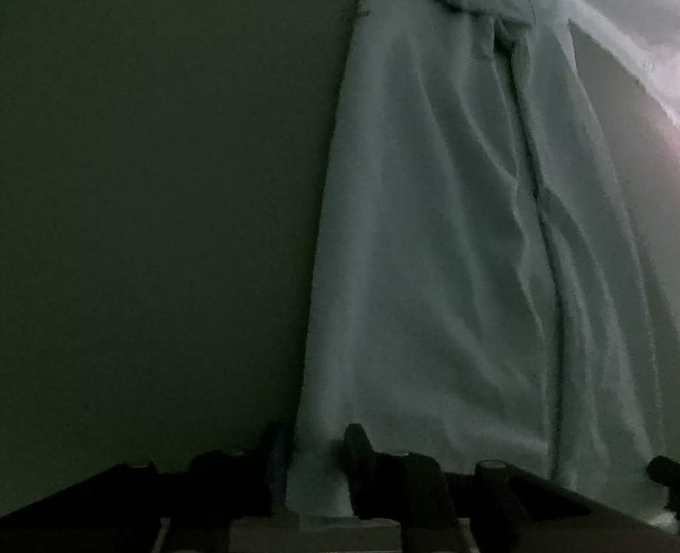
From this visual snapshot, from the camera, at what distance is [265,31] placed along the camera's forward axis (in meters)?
0.237

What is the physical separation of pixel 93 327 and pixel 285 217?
0.094 m

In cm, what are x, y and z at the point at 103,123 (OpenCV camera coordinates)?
(-10.8, -7.4, 17.4)

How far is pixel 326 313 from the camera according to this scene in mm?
181

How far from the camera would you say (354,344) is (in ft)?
0.604

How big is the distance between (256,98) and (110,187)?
89 mm

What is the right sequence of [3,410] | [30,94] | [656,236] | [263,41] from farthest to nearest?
[656,236], [263,41], [30,94], [3,410]

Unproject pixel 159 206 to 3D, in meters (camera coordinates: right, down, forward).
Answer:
(-0.075, -0.031, 0.172)

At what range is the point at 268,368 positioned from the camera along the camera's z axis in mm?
166

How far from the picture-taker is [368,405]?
6.93 inches

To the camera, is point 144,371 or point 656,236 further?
point 656,236

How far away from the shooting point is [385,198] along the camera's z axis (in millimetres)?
218

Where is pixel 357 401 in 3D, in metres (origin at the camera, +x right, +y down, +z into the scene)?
(0.007, 0.051, 0.174)

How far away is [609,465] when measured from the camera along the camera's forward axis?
0.230 m

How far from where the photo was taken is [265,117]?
0.691 ft

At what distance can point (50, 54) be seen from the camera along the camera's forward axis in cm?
17.6

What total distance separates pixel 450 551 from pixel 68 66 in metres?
0.250

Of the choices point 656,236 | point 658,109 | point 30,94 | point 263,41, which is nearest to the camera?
point 30,94

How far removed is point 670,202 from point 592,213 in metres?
0.271

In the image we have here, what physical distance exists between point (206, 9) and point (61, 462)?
10.02 inches

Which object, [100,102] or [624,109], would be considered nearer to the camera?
[100,102]

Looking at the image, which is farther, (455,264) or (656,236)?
(656,236)

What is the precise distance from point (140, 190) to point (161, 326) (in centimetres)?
6.1
